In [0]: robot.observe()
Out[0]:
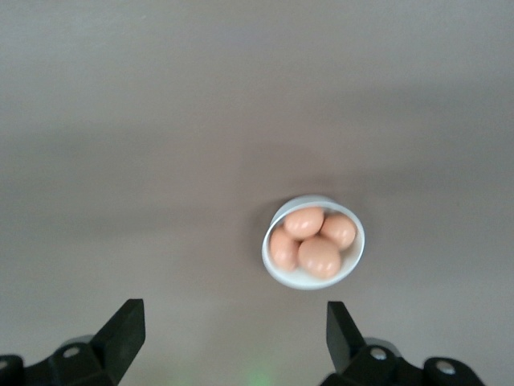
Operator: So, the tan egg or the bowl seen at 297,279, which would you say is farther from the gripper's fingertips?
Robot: the bowl
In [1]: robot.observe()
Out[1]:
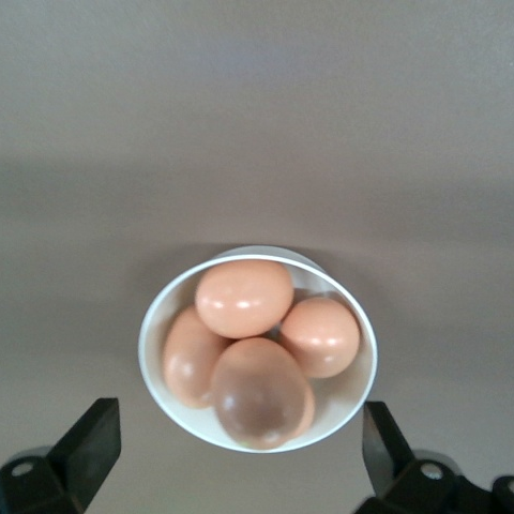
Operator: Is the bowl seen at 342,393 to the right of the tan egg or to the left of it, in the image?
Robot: right
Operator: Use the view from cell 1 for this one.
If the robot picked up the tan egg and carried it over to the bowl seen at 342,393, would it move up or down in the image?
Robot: down
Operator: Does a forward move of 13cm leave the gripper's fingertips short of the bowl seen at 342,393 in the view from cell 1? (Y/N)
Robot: N
